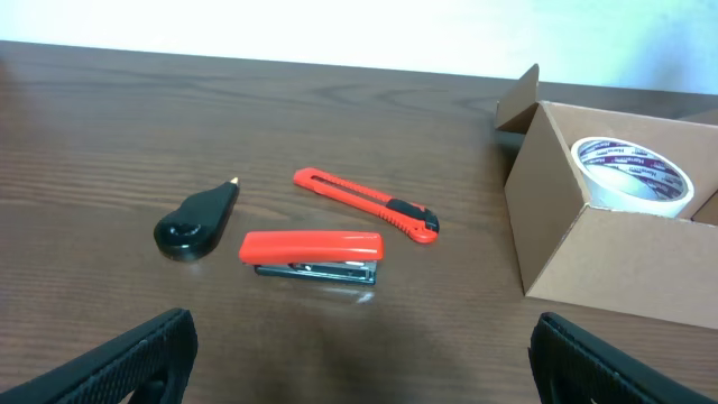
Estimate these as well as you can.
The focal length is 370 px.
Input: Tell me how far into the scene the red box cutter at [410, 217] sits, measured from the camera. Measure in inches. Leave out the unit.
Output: 12.6
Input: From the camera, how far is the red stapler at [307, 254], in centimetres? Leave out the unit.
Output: 25.6
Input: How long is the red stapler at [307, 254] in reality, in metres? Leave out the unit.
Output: 0.100
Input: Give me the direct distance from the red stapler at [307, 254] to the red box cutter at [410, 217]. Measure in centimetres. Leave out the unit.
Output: 10.4
